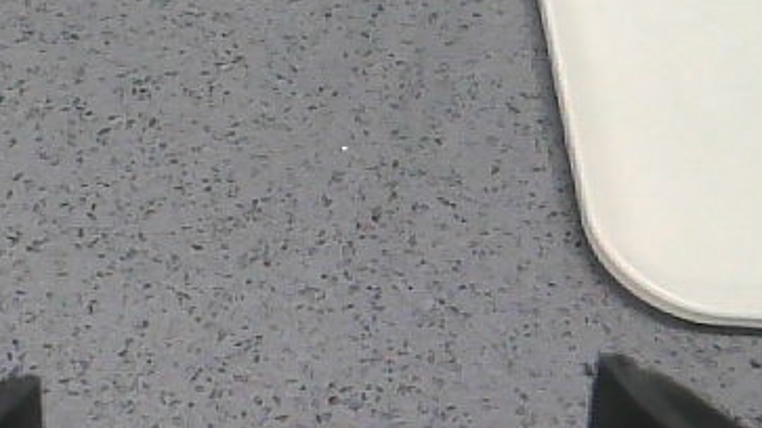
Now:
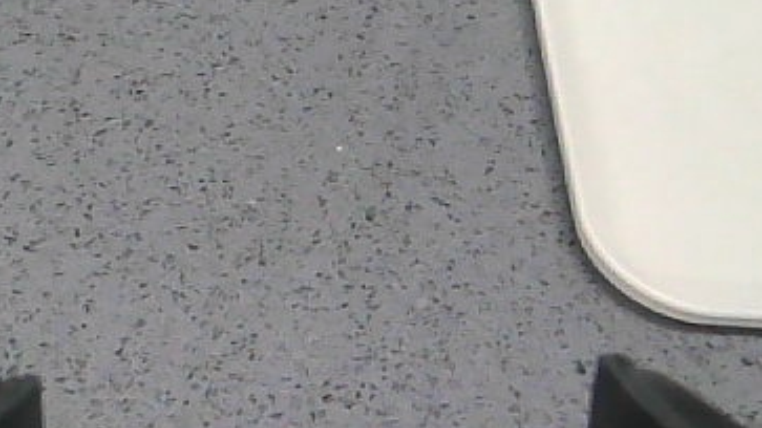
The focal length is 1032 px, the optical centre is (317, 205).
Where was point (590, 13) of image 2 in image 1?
[597, 11]
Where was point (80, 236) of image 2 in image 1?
[84, 236]
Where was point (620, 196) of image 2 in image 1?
[627, 196]
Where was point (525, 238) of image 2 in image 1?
[532, 238]
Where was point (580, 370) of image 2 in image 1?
[587, 372]
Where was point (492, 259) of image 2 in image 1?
[498, 259]
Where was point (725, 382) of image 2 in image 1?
[733, 385]
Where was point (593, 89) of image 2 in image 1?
[599, 88]
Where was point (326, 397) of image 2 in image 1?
[332, 399]
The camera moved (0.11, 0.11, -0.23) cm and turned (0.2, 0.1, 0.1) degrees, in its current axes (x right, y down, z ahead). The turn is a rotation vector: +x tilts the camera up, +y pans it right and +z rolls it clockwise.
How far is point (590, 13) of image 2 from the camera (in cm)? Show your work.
In image 1: (597, 11)
Lens distortion: small
Corrected for the turn = (597, 11) rotated by (-0.2, -0.1, -0.1) degrees = (595, 14)
Shift in x = 595 - 590 = 5 px, too small to triangulate
Depth by eye ≈ 37.8 cm
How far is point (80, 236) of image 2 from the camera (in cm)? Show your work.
In image 1: (84, 236)
Lens distortion: small
Corrected for the turn = (84, 236) rotated by (-0.2, -0.1, -0.1) degrees = (82, 240)
Shift in y = 240 - 236 = 4 px, too small to triangulate
Depth by eye ≈ 29.6 cm
